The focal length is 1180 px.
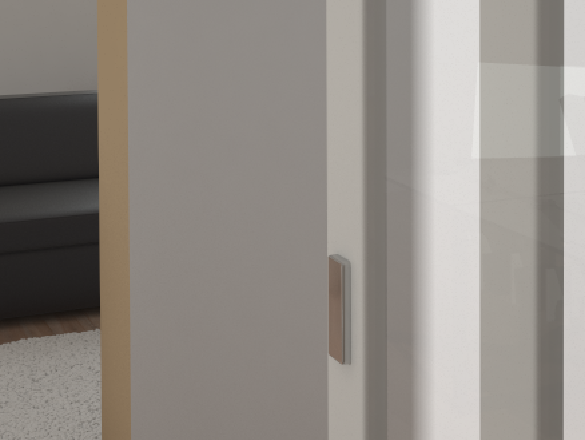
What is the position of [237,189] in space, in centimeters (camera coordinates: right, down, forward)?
(-12, -7, 265)

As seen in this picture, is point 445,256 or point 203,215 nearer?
point 445,256

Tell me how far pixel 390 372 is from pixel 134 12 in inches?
41.2

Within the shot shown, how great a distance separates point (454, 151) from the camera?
1549 mm

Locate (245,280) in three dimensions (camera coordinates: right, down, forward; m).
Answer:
(-0.11, 0.13, 2.70)

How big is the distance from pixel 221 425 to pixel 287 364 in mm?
198

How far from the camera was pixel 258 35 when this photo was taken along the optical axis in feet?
8.48

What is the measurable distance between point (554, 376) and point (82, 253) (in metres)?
3.80

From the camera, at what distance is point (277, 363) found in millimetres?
2779

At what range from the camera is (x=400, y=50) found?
165 cm

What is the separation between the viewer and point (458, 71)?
1515mm

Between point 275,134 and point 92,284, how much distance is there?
259 centimetres

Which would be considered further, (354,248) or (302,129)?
(302,129)

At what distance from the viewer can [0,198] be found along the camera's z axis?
514 centimetres

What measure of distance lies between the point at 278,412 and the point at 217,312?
11.3 inches

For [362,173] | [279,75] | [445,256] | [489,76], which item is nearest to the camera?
[489,76]

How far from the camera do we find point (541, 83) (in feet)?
4.45

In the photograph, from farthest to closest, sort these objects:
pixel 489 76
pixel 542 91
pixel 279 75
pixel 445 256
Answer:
pixel 279 75 > pixel 445 256 > pixel 489 76 > pixel 542 91

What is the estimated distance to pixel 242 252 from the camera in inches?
106

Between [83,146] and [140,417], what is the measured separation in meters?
3.03

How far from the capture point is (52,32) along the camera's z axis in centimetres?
637

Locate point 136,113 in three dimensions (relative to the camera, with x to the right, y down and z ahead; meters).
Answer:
(-0.33, -0.22, 2.51)

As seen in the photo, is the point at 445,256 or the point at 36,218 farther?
the point at 36,218
